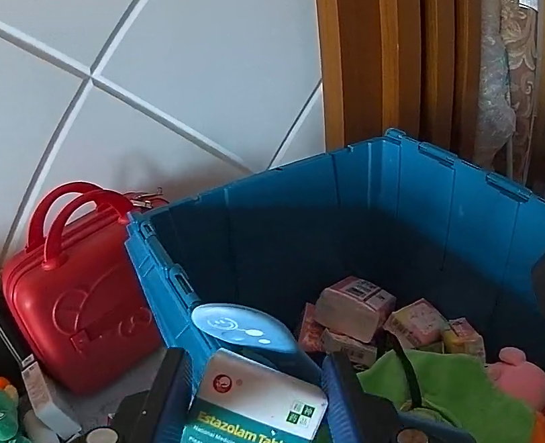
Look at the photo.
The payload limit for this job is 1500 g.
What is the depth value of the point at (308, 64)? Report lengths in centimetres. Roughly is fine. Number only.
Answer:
82
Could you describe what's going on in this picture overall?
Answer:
A gripper is holding a green and white medicine box labelled Estazolam in front of a large blue plastic crate. Inside the crate are several small boxes, and something green and something pink lie at the lower right. A glossy red case with handles stands to the left against a white tiled wall.
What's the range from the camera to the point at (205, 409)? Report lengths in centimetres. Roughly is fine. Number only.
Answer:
10
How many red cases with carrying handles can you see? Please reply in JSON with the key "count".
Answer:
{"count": 1}
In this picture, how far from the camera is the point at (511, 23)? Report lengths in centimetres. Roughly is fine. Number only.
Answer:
97
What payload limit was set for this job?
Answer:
The payload limit for this job is 1500 g.
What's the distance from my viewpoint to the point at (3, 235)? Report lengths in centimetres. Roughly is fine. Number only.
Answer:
58
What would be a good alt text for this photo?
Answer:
A gripper holds a medicine box beside an open blue crate, with a red case by a tiled wall.
